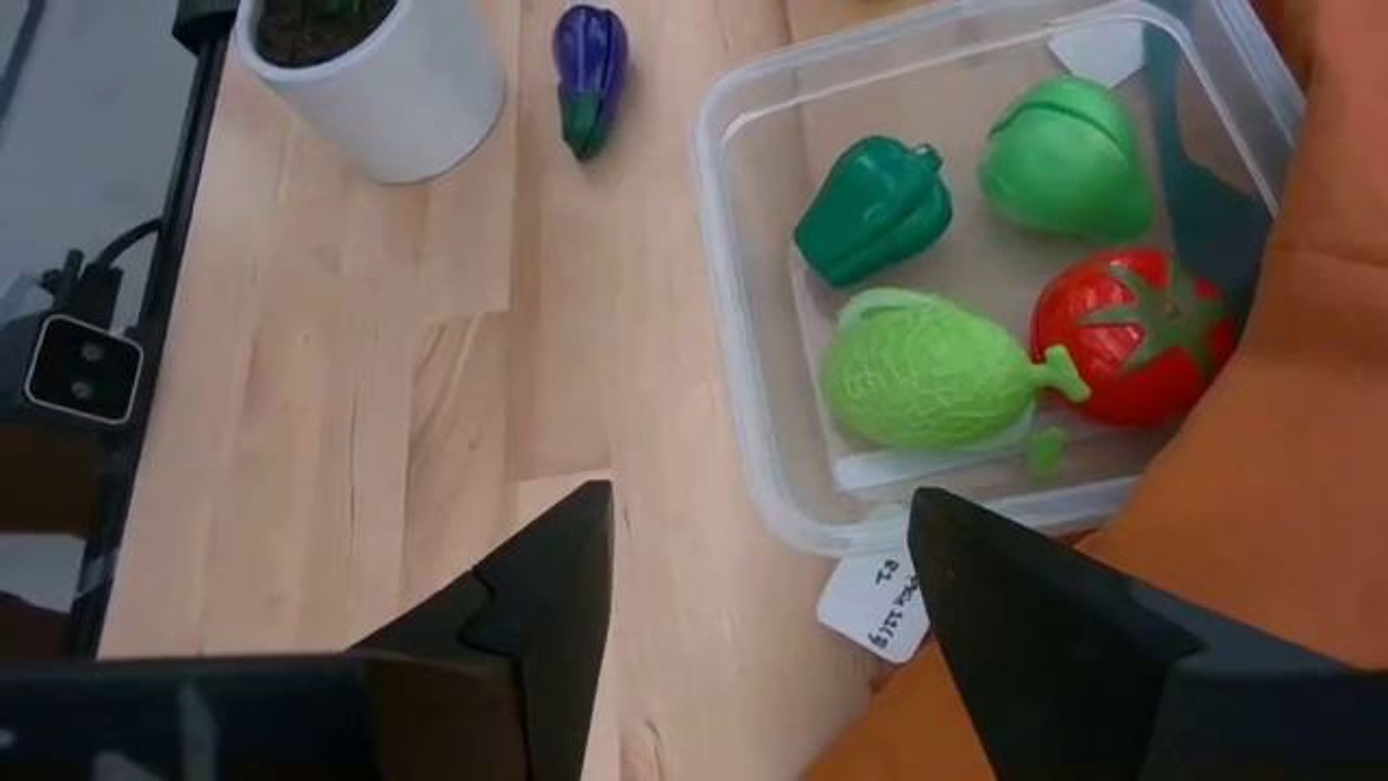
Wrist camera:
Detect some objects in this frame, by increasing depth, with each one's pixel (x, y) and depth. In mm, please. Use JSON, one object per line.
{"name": "orange cloth", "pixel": [1267, 508], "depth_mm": 153}
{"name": "red toy tomato", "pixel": [1148, 337], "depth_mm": 198}
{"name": "round green toy vegetable", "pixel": [901, 367], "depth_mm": 216}
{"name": "round green toy vegetable", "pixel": [1063, 159], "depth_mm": 230}
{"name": "green toy bell pepper", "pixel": [883, 202], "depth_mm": 241}
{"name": "clear plastic container", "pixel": [940, 74], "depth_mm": 303}
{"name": "white plant pot", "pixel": [423, 87], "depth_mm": 314}
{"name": "purple toy eggplant", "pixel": [590, 46], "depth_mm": 317}

